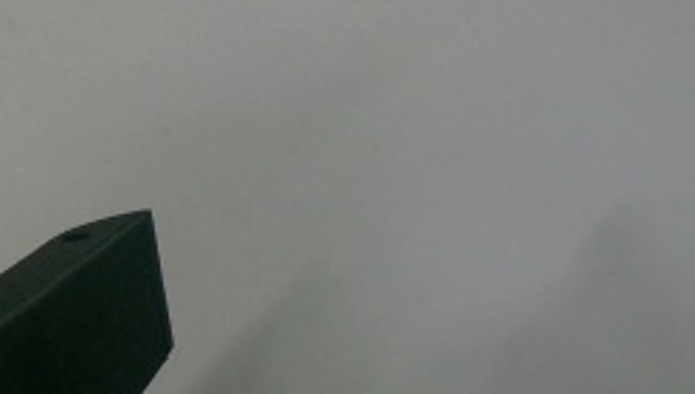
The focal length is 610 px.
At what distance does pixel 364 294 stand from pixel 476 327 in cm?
2.4

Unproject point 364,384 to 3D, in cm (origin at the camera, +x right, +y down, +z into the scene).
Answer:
(0.3, 3.6, 11.4)

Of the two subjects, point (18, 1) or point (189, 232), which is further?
point (18, 1)

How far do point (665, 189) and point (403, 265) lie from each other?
0.062 meters

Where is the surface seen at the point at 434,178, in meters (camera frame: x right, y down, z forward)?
(0.020, -0.004, 0.136)

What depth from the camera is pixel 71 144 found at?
147mm

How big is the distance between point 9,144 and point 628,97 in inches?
5.68

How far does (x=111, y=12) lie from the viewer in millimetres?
168

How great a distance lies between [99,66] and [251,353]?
0.084 m

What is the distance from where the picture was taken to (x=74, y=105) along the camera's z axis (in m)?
0.153

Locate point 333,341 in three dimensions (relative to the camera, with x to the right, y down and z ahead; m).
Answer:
(-0.002, 0.028, 0.119)

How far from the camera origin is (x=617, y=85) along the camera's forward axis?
146 millimetres

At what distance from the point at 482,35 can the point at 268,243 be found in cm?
7.6

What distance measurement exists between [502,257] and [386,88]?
0.051 metres

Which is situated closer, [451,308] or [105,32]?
[451,308]

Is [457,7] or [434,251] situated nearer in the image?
[434,251]

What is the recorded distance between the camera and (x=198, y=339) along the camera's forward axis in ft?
0.399

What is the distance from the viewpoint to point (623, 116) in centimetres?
14.2

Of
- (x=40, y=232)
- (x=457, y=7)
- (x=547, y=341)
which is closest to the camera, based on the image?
(x=547, y=341)

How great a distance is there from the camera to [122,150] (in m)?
0.146

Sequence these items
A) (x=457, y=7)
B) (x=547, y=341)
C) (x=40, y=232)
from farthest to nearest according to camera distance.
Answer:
(x=457, y=7), (x=40, y=232), (x=547, y=341)

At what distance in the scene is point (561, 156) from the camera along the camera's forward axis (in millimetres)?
137

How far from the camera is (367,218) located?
0.132 metres
